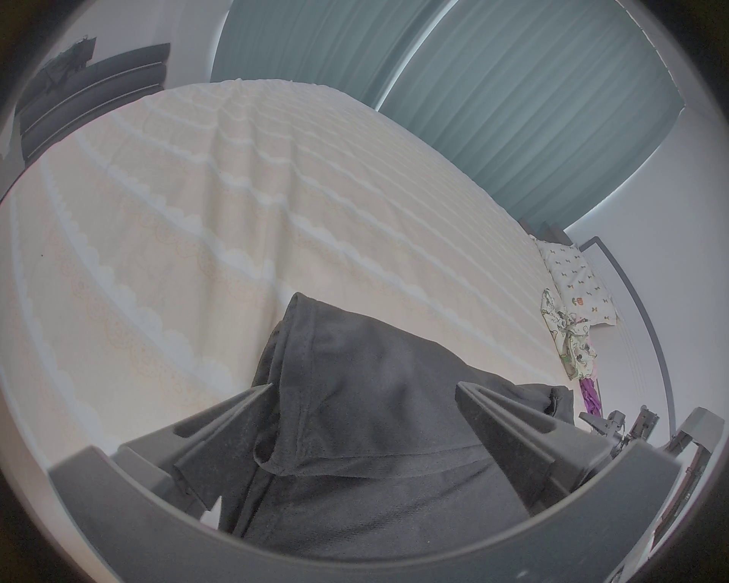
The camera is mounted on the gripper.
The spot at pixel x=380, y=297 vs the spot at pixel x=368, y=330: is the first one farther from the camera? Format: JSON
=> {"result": true}
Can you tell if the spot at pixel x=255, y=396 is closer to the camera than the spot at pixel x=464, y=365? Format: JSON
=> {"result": true}
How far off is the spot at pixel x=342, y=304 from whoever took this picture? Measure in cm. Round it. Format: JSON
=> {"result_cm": 16}
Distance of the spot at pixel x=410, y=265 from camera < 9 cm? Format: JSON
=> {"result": false}
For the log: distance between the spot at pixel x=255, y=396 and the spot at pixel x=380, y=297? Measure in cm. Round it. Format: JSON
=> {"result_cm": 14}
